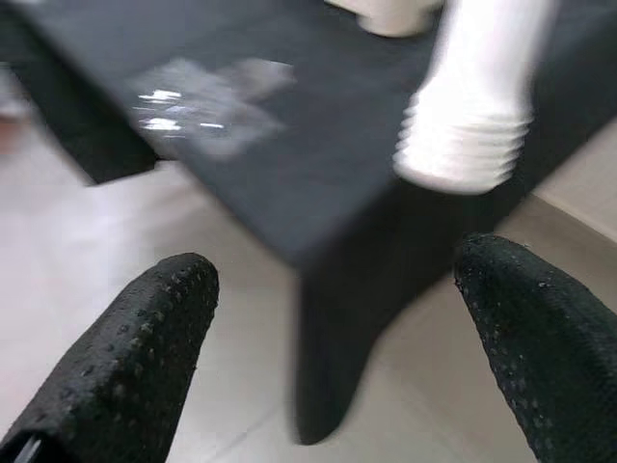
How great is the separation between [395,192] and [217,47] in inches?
9.91

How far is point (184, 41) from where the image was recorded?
1.297 ft

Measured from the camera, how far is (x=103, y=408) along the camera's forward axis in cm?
5.6

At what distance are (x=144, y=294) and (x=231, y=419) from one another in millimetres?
844

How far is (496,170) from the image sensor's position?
226 mm

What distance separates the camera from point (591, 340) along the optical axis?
61 millimetres

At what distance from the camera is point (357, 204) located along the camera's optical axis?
0.233 metres

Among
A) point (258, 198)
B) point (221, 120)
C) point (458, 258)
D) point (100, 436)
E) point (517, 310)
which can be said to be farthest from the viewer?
point (221, 120)

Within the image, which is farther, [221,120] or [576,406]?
[221,120]

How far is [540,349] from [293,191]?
19.0 cm

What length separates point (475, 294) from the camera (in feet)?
0.301

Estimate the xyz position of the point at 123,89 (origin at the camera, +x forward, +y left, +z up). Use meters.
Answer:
(0.355, 0.173, 0.128)

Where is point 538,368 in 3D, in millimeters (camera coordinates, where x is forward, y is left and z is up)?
(70, -41, -25)

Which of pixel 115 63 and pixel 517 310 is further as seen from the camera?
pixel 115 63

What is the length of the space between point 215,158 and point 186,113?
0.067m

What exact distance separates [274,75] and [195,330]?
0.293 m

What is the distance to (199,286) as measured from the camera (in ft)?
0.291

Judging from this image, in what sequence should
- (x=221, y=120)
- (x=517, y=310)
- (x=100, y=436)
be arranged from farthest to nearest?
(x=221, y=120)
(x=517, y=310)
(x=100, y=436)

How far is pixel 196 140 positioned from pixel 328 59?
13.7 cm

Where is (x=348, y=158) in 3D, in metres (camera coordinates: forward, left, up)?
(0.258, -0.023, 0.046)

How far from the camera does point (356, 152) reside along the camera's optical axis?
260 mm

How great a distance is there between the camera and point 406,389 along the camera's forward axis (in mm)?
806
